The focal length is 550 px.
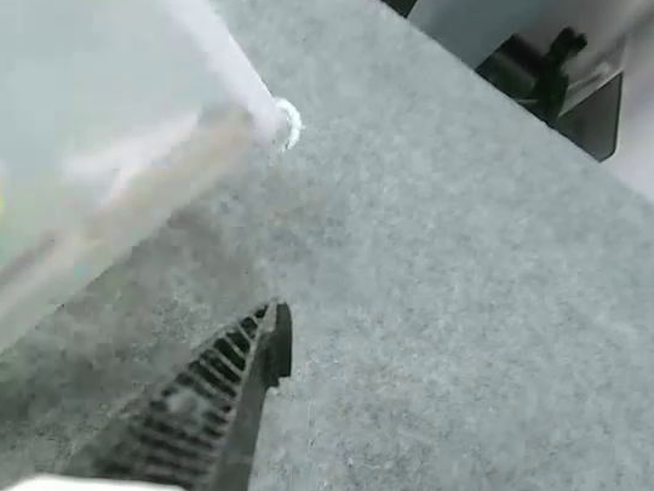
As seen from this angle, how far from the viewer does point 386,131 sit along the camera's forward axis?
376 millimetres

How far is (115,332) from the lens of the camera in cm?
26.3

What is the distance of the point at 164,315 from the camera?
10.78 inches

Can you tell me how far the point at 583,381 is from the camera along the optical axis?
342mm

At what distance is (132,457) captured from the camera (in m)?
0.086

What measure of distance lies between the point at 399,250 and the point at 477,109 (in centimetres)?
15.0

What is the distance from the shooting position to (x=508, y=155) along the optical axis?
1.334 ft

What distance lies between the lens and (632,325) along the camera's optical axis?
1.233 ft

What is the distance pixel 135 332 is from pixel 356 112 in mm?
204

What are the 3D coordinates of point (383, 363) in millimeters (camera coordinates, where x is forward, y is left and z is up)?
(303, -31, -65)

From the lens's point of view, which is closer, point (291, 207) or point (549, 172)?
point (291, 207)

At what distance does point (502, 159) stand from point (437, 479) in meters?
0.229

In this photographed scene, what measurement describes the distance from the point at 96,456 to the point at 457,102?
1.246 ft

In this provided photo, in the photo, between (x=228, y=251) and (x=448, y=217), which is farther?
(x=448, y=217)

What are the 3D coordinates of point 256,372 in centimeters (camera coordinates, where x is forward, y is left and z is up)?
(11.0, 1.4, -2.5)

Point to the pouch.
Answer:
[67,112]

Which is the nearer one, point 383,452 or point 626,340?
point 383,452

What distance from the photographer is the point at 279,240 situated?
31.3 centimetres

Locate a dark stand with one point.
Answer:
[562, 64]
